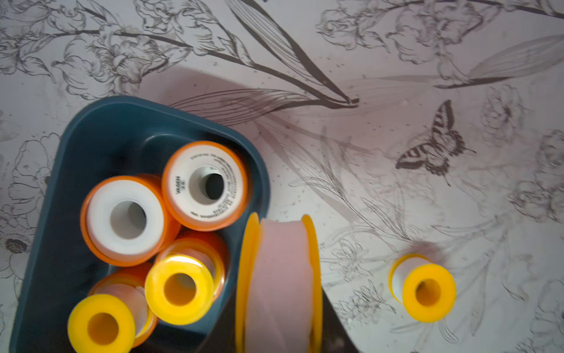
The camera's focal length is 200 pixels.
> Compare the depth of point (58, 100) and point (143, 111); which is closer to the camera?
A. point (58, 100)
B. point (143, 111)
B. point (143, 111)
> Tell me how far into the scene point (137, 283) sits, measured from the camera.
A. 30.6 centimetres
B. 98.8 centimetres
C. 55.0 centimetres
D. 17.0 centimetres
D. 17.0 centimetres
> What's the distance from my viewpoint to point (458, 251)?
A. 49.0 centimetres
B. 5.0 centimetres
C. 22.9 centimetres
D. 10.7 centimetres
C. 22.9 centimetres
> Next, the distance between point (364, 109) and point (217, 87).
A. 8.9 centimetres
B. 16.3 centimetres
B. 16.3 centimetres
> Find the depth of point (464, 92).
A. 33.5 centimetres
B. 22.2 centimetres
B. 22.2 centimetres
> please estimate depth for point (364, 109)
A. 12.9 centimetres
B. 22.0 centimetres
B. 22.0 centimetres
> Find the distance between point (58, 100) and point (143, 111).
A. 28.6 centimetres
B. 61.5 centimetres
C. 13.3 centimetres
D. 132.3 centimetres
C. 13.3 centimetres
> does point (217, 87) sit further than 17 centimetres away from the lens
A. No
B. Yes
B. Yes
